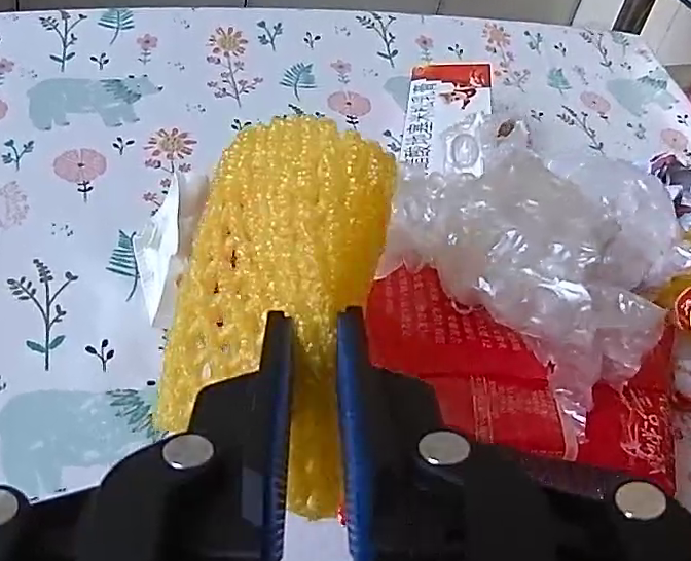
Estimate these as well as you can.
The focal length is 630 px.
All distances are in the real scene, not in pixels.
Quick check: how far is the spot at pixel x=523, y=341 from the spot at pixel x=631, y=553?
Answer:
approximately 4.2 in
Please give distance of the spot at pixel x=547, y=17 from the spot at pixel x=280, y=276.
Answer:
approximately 53.9 in
what depth is the spot at pixel x=631, y=553 at
Answer:
approximately 2.4 in
Distance from the spot at pixel x=73, y=428 to the spot at pixel x=246, y=479?
Answer:
approximately 4.9 in
Guess how far the spot at pixel x=547, y=17 is from the lens.
Answer:
approximately 50.2 in
